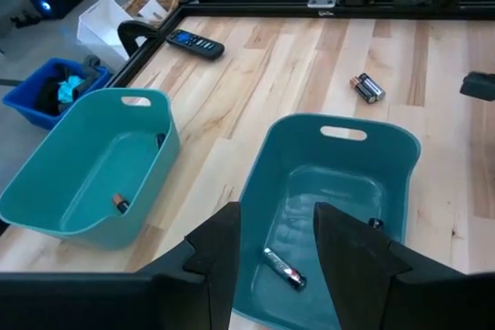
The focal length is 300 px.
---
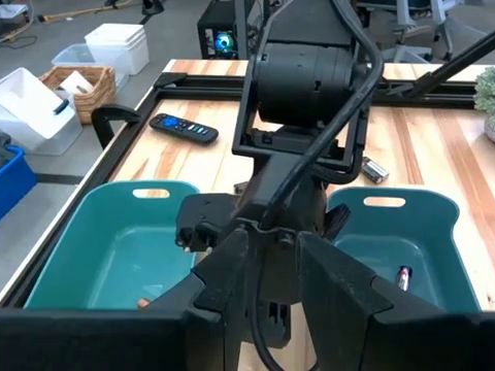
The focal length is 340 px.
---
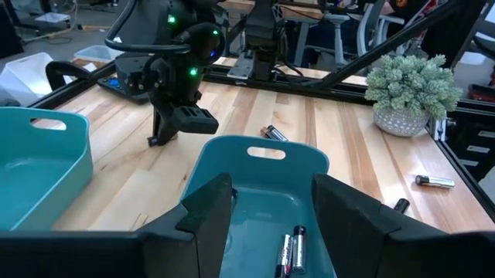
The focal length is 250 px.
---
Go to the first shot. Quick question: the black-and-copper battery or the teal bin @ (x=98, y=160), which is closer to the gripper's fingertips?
the black-and-copper battery
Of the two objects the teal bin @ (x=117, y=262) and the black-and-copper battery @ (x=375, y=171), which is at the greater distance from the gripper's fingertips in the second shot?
the black-and-copper battery
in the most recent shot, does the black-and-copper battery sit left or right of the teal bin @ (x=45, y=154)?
right
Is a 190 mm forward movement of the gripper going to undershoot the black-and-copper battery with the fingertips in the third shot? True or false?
true
